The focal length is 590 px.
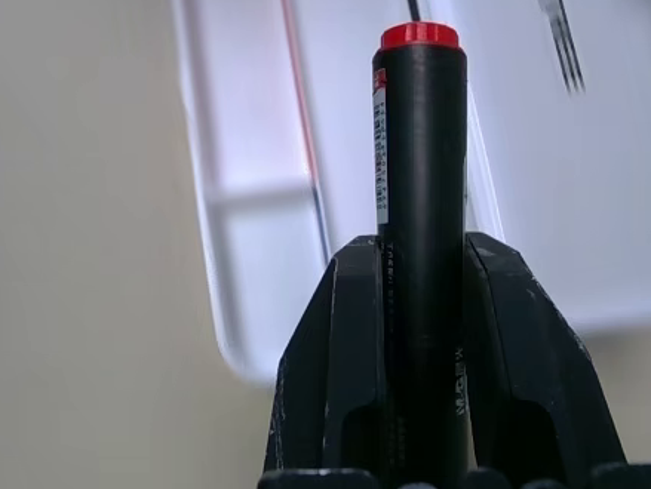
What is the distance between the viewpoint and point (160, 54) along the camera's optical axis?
0.203m

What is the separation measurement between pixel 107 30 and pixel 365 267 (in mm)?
152

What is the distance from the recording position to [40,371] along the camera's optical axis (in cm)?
18.4

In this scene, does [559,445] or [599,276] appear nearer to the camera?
[559,445]

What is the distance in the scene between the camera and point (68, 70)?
20.0 cm

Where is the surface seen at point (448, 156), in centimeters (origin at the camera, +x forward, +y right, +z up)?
(10.5, 2.3, 1.6)

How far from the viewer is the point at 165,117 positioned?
7.88 inches

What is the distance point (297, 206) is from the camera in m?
0.195

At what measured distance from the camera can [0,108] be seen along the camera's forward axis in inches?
7.72

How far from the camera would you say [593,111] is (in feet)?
0.501

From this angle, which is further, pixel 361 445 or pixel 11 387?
pixel 11 387

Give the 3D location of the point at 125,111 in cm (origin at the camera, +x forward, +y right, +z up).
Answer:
(19.9, -6.7, 4.5)

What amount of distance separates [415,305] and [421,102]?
37 mm

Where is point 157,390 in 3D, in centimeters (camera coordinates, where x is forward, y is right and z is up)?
(18.6, -5.1, -4.5)

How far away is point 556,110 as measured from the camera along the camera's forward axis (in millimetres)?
163

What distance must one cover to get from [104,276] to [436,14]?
0.465 feet

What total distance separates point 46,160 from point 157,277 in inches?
2.07

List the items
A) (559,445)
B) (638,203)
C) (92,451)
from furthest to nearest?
1. (92,451)
2. (638,203)
3. (559,445)

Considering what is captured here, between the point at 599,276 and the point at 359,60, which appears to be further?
the point at 359,60

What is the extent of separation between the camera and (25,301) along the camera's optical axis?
187 millimetres

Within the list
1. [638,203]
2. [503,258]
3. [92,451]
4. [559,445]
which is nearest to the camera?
[559,445]

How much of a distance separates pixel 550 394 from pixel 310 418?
3.2cm

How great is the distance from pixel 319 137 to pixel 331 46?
3.4 centimetres
